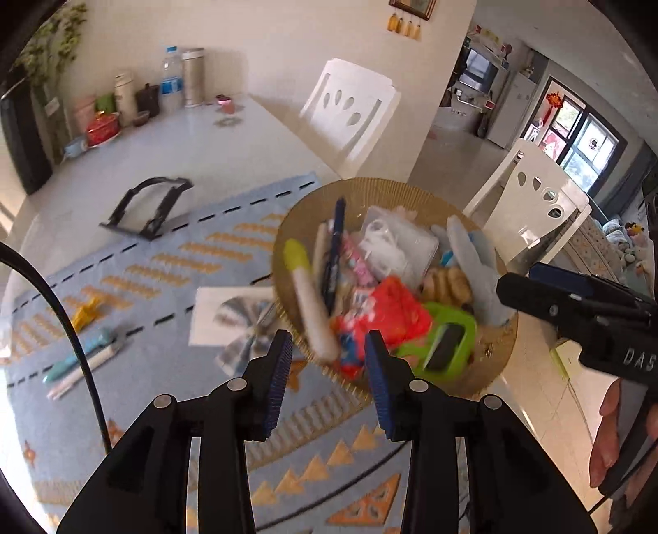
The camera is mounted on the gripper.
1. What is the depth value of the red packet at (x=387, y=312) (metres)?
From the lens, the red packet at (x=387, y=312) is about 0.179 m away.
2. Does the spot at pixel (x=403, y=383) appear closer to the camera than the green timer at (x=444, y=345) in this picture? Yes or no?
yes
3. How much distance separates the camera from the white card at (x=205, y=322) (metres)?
Relative to the camera, the white card at (x=205, y=322) sits at a depth of 0.233 m.
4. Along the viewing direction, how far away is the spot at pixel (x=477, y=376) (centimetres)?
In camera coordinates, the spot at pixel (x=477, y=376) has a depth of 18.8 cm.
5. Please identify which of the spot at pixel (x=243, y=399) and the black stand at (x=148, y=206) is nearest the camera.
Out of the spot at pixel (x=243, y=399) and the black stand at (x=148, y=206), closest to the camera is the spot at pixel (x=243, y=399).
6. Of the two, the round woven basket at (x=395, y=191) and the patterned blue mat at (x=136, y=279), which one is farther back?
Between the round woven basket at (x=395, y=191) and the patterned blue mat at (x=136, y=279), the greater distance from the camera belongs to the round woven basket.
